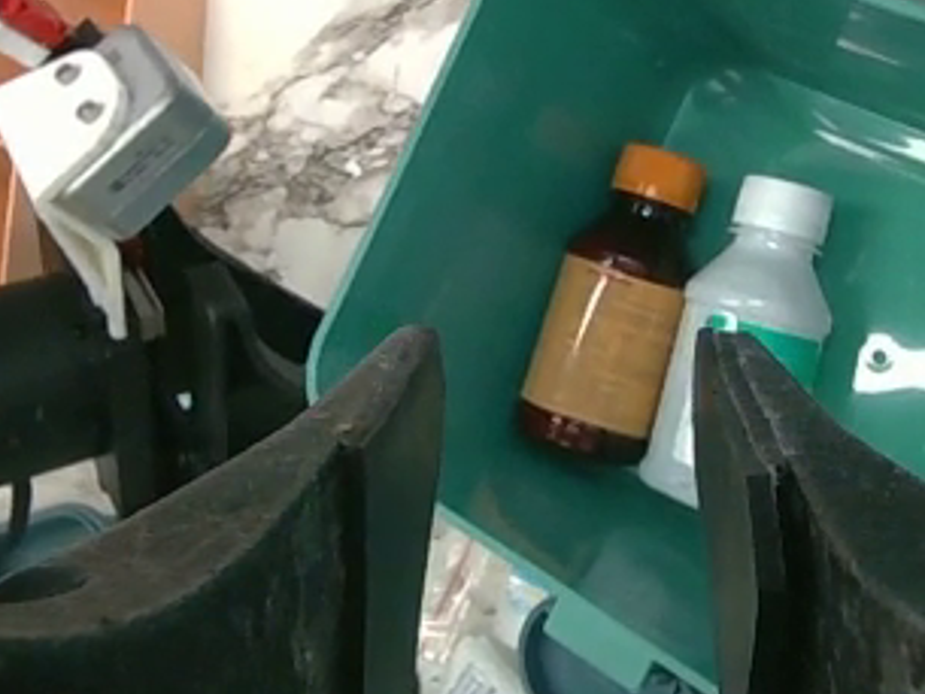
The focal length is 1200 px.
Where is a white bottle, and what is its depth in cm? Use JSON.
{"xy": [759, 289], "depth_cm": 35.2}
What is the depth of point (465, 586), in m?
0.423
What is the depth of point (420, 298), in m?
0.339
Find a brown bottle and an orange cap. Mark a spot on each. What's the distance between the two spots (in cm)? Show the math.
Brown bottle: at (598, 365), depth: about 36.9 cm
Orange cap: at (653, 171), depth: about 38.0 cm
Difference across the image: about 6.2 cm
Depth difference = 38.0 - 36.9 = 1.1 cm
Straight-line distance = sqrt(difference across the image^2 + depth difference^2) = sqrt(6.2^2 + 1.1^2) = 6.3 cm
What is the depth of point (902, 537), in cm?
8.2
